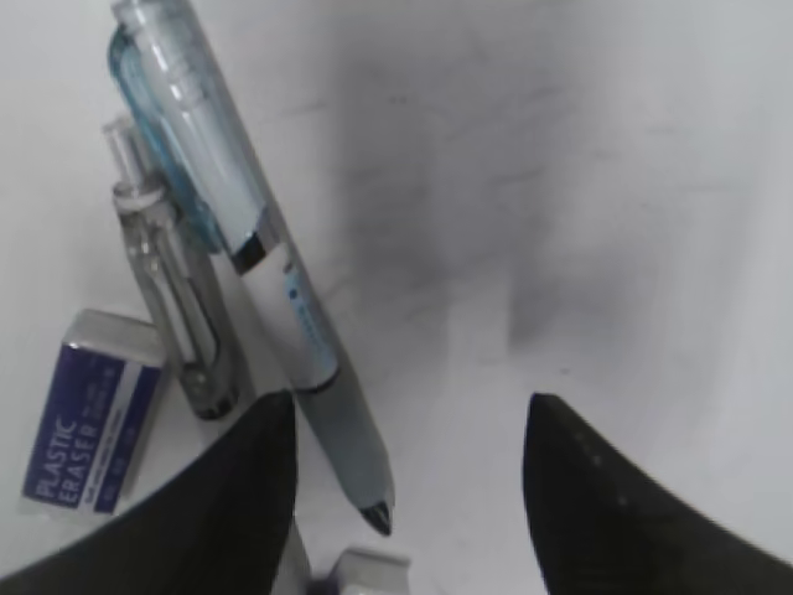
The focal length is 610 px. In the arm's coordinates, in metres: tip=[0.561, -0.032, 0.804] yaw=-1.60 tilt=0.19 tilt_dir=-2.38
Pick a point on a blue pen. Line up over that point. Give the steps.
Blue pen: pixel (253, 265)
Going straight down, the gripper lands at: (389, 343)
Gap right in the picture ≈ -0.030 m
Gap up in the picture ≈ 0.027 m
Picture right, in the arm's axes = (cos(yaw), sin(yaw)) = (cos(-1.60), sin(-1.60)) = (-0.029, -1.000)
Picture up, in the arm's axes = (-sin(yaw), cos(yaw)) = (1.000, -0.029)
Move = gap right × picture right + gap up × picture up = -0.030 × (-0.029, -1.000) + 0.027 × (1.000, -0.029) = (0.028, 0.029) m
Target = tip + move = (0.561, -0.032) + (0.028, 0.029) = (0.589, -0.003) m
Length of the move = √(0.028² + 0.029²) = 0.040 m
Lined up already (within 0.02 m)? 0.040 ≥ 0.02, so no
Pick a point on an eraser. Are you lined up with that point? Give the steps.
Eraser: pixel (92, 427)
Going straight down, the gripper lands at: (389, 343)
Gap right in the picture ≈ -0.069 m
Gap up in the picture ≈ -0.009 m
Picture right, in the arm's axes = (cos(yaw), sin(yaw)) = (cos(-1.60), sin(-1.60)) = (-0.029, -1.000)
Picture up, in the arm's axes = (-sin(yaw), cos(yaw)) = (1.000, -0.029)
Move = gap right × picture right + gap up × picture up = -0.069 × (-0.029, -1.000) + (-0.009) × (1.000, -0.029) = (-0.007, 0.069) m
Target = tip + move = (0.561, -0.032) + (-0.007, 0.069) = (0.554, 0.037) m
Length of the move = √((-0.007)² + 0.069²) = 0.069 m
Lined up (within 0.02 m)? 0.069 ≥ 0.02, so no
